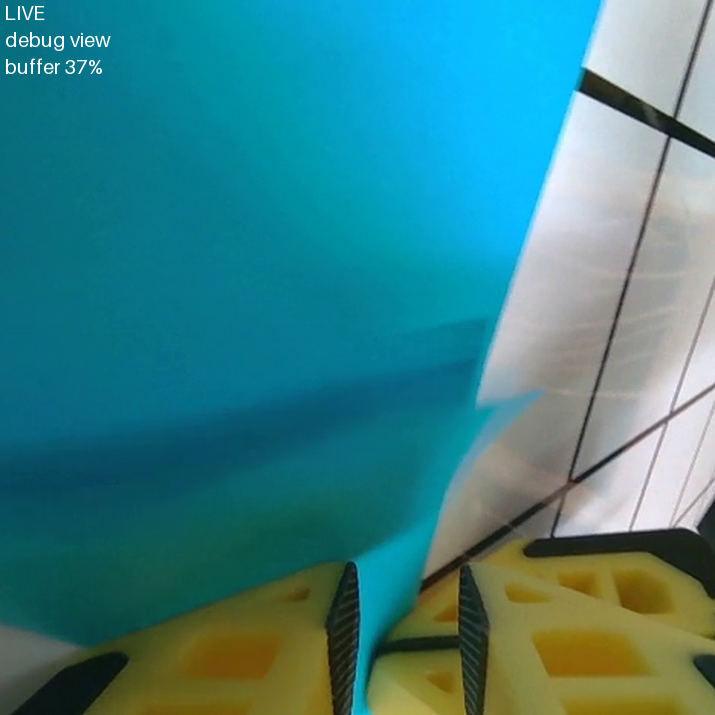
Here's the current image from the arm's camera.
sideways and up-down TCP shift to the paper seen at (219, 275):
Left: 0.8 inches, up: 2.1 inches
